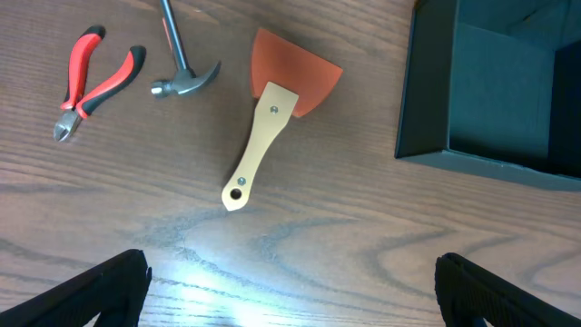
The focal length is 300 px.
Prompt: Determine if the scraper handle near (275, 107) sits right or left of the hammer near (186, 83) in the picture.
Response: right

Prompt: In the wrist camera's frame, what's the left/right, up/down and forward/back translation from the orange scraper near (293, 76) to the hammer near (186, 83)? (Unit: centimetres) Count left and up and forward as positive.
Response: [10.1, -1.2, -2.3]

